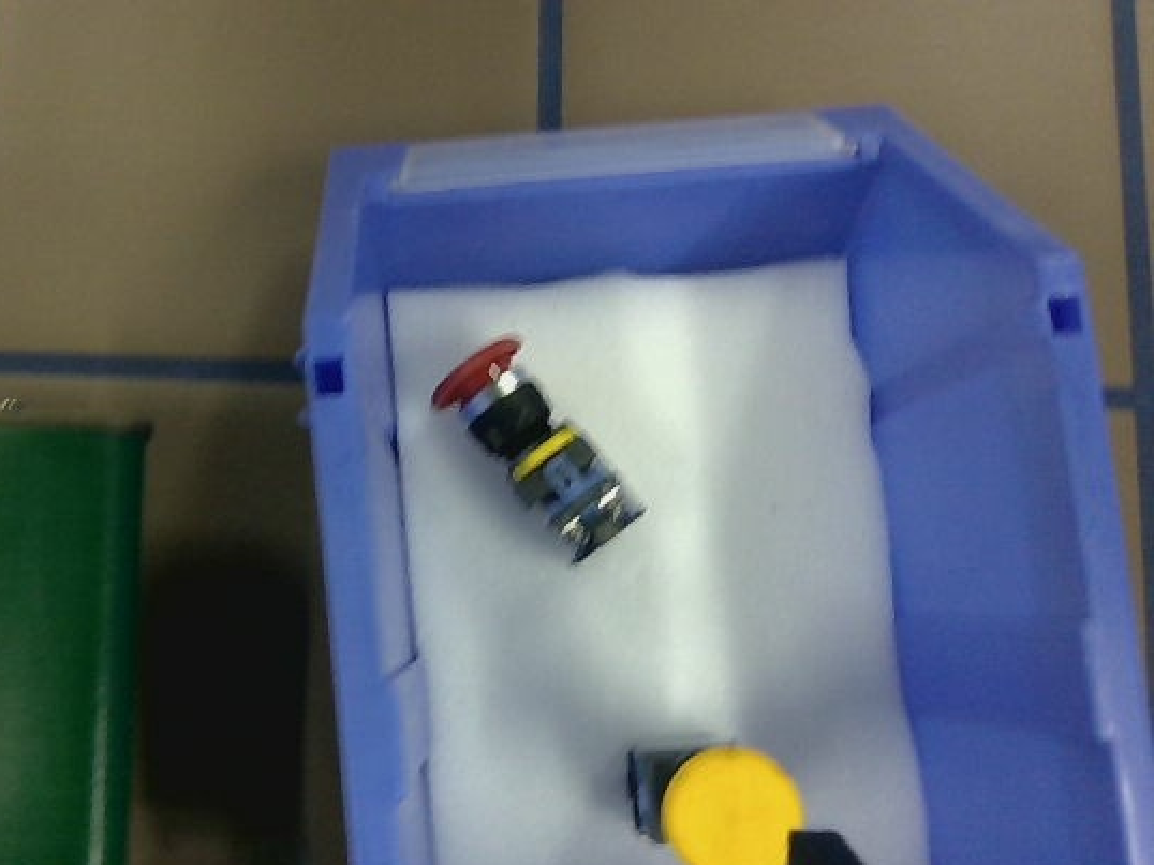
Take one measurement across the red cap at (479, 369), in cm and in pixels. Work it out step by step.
Physical span ≈ 3.9 cm
Edges: (434, 403), (518, 340)
Apparent span = sqrt((518 - 434)^2 + (403 - 340)^2) = 105 px
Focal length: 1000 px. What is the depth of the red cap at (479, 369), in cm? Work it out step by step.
Distance from the camera = focal length * physical span / apparent span = 1000 * 3.9 / 105 = 37.1 cm
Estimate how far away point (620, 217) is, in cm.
36.8
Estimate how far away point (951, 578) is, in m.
0.349
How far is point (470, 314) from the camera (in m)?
0.388
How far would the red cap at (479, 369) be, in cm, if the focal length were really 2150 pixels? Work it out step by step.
Distance from the camera = focal length * physical span / apparent span = 2150 * 3.9 / 105 = 79.9 cm
